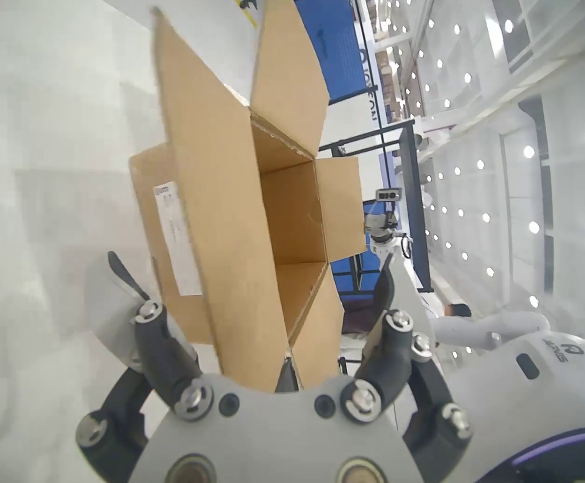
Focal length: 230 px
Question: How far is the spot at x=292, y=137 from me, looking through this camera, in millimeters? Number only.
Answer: 293

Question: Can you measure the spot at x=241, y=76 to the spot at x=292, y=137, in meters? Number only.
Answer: 2.151

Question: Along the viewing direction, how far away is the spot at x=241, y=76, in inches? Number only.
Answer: 76.1

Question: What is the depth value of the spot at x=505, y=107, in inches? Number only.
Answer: 173.6

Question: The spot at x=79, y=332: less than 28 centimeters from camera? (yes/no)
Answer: yes

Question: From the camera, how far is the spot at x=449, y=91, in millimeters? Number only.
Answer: 4946

